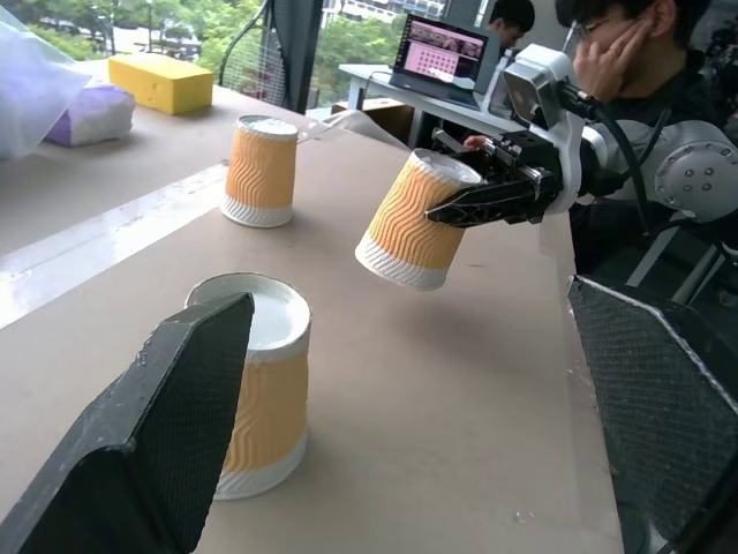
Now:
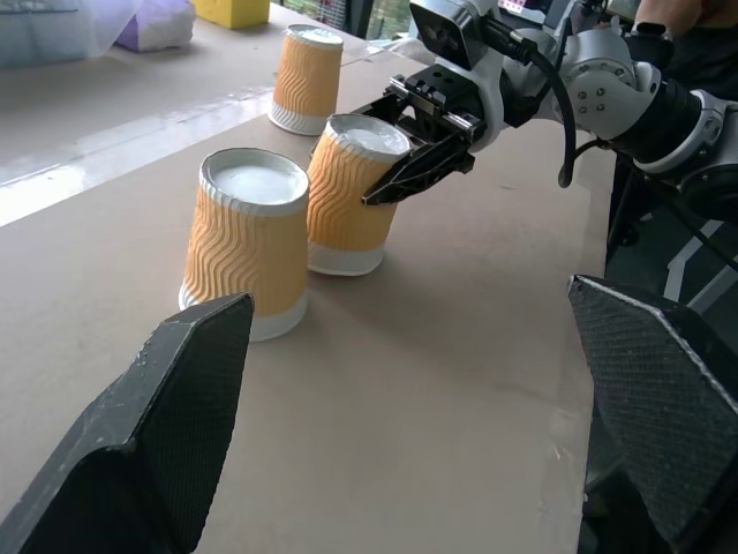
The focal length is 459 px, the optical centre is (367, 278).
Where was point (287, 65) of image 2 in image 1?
[240, 157]
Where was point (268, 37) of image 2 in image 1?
[212, 121]
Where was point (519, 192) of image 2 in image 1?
[489, 268]
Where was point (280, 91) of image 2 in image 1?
[233, 184]
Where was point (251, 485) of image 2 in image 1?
out of view
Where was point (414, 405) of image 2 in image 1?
out of view
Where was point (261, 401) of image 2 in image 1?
out of view
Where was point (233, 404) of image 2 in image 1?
on the gripper
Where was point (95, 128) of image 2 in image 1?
[22, 241]
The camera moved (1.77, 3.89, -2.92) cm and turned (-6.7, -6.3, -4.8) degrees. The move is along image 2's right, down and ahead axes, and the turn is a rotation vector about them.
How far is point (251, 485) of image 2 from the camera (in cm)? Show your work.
Same point in image 1: out of view, so can't triangulate
Estimated depth ≈ 19.3 cm
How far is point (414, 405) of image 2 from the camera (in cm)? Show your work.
Same point in image 1: out of view, so can't triangulate
Estimated depth ≈ 24.6 cm
